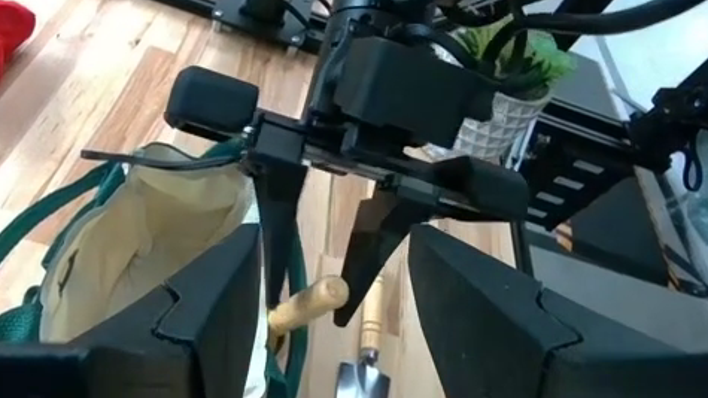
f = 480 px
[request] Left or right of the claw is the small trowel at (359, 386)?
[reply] right
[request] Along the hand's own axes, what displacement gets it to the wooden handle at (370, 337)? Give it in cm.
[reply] right: 5.9, down: 23.6 and forward: 26.2
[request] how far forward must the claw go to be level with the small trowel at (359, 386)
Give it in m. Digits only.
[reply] 0.227
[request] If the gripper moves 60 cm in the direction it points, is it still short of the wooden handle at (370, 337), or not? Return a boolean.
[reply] false
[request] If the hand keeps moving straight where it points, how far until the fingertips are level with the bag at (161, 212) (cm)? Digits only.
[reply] 23.9
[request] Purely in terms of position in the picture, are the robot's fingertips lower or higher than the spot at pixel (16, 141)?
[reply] lower
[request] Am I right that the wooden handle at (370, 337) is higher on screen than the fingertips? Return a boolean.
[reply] false
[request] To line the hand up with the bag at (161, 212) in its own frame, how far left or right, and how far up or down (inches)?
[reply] left: 4.4 and down: 4.0
